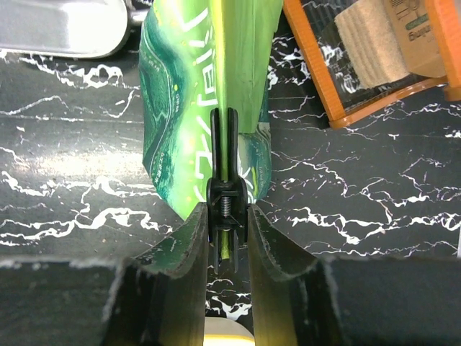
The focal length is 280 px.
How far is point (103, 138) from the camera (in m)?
0.336
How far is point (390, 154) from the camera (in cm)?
40.2
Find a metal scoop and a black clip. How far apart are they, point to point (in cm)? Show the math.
Metal scoop: pixel (58, 28), depth ≈ 30.9 cm
Black clip: pixel (226, 194), depth ≈ 14.5 cm
Gap across the image ≈ 25.7 cm
Depth gap = 30.9 - 14.5 = 16.4 cm
Total distance = √(gap across the image² + depth gap²) = √(25.7² + 16.4²) = 30.5 cm
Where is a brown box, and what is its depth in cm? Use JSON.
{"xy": [408, 16], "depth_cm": 30.6}
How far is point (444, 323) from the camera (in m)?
0.030
